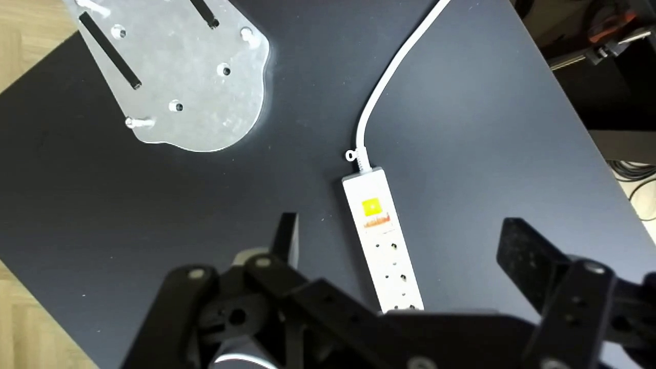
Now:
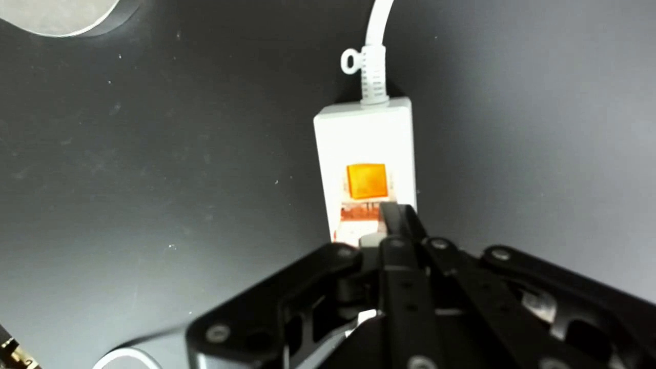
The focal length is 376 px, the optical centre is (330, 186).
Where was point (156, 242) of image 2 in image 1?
hidden
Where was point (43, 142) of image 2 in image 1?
[170, 212]
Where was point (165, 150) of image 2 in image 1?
[256, 209]
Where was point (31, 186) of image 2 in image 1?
[153, 243]
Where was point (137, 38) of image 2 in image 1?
[246, 149]
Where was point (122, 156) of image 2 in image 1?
[226, 215]
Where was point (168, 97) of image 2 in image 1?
[261, 178]
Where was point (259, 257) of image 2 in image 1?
[312, 266]
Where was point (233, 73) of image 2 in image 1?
[301, 164]
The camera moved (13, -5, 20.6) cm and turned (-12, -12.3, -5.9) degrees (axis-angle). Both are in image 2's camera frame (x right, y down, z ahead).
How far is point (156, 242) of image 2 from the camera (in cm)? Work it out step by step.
Same point in image 1: hidden, so can't triangulate
Estimated depth: about 30.2 cm
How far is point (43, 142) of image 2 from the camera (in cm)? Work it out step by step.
Same point in image 1: (170, 212)
Lens distortion: small
Without the rotation = (170, 212) rotated by (12, 12.3, 5.9) degrees = (260, 122)
Disparity in x = 260 - 43 = 217 px
Pixels from centre = 260 - 330 = -70 px
Depth = (focal length * move right - pixels from centre * move ahead) / disparity = (376 * 13 - (-70) * 20.6) / 217 = (4888 - (-1442)) / 217 = 6330 / 217 = 29.2 cm
